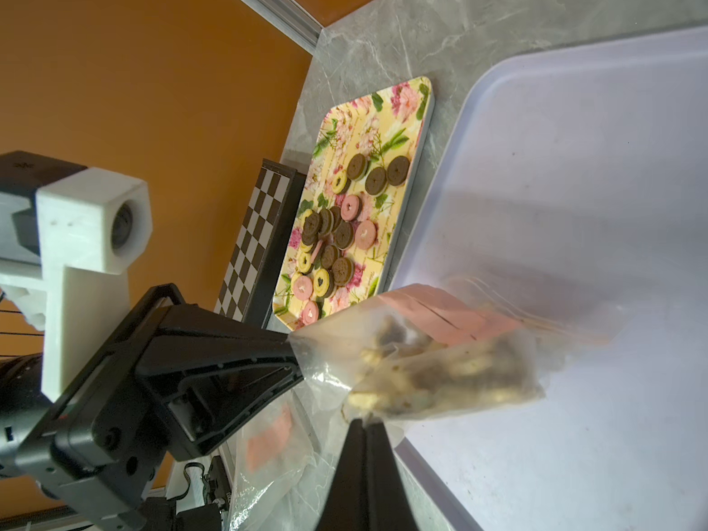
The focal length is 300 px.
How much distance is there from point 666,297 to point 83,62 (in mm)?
726

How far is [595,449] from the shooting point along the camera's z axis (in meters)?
0.159

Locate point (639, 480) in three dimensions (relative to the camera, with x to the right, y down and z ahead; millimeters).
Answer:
(140, 98, 144)

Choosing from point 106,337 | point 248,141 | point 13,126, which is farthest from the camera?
point 248,141

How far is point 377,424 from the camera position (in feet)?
0.292

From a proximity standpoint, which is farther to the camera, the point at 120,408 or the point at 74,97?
the point at 74,97

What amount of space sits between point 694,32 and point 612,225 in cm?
10.1

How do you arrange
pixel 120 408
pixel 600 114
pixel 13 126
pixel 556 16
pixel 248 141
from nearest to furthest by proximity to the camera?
pixel 120 408 < pixel 600 114 < pixel 556 16 < pixel 13 126 < pixel 248 141

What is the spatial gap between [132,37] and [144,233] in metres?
0.550

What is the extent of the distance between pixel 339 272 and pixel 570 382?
236 millimetres

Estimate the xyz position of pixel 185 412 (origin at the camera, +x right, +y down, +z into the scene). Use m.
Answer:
(-0.083, 0.068, 0.156)

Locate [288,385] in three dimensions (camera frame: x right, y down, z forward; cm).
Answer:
(-3.6, 6.1, 16.9)

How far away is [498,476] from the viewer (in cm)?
19.4

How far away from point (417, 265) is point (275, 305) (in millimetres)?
257

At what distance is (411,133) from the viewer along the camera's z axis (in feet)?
1.053

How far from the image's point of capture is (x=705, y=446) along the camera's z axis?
0.130 meters

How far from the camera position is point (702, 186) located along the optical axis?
0.480ft

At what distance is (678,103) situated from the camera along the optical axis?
15.9 cm

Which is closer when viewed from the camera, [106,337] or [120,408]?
[120,408]

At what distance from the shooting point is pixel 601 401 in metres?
0.161

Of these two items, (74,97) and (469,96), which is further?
(74,97)

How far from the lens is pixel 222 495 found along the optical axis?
485 mm

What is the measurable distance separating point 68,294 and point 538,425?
24.2cm
